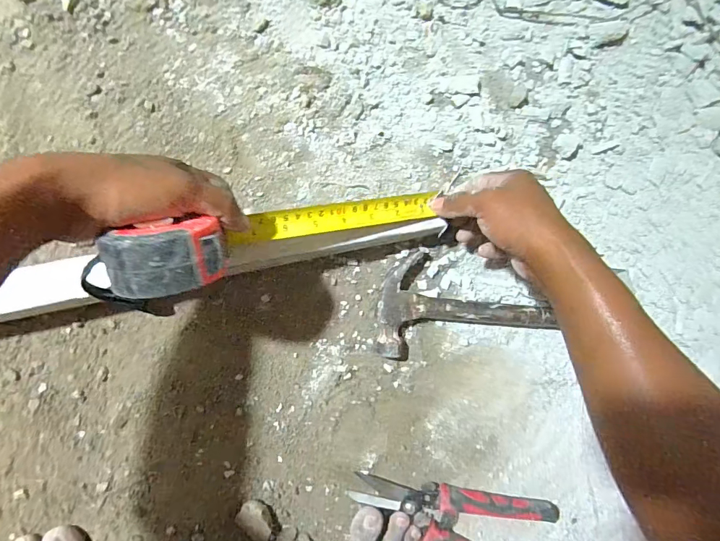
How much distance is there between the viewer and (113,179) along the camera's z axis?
0.227 metres

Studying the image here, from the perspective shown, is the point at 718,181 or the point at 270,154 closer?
the point at 270,154

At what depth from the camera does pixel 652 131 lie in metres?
0.457

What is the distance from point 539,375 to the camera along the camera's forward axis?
0.443 m

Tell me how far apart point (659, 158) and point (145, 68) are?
548 millimetres

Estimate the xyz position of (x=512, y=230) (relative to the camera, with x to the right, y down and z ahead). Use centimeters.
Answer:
(11.5, -3.0, 30.9)

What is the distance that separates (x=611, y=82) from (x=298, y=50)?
0.341 metres

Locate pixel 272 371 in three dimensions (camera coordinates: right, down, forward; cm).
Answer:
(-8.6, 10.0, 40.4)

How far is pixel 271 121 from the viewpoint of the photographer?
39.5 centimetres

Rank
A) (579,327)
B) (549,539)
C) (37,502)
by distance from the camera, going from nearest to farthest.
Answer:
(579,327), (37,502), (549,539)

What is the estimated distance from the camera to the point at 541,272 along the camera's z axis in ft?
0.997

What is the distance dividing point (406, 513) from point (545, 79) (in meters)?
0.477

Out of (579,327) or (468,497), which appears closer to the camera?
(579,327)

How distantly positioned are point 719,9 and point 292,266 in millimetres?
559

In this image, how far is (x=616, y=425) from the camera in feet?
0.884

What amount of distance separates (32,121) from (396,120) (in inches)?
13.30

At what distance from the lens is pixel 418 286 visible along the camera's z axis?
0.421 m

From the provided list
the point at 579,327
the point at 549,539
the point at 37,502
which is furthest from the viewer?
the point at 549,539

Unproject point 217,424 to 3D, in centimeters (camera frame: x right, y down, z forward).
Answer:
(-14.0, 15.1, 39.9)

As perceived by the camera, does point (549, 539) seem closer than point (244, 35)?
No

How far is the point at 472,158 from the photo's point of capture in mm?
422

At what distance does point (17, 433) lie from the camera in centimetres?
37.6

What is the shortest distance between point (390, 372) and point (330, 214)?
0.590 ft
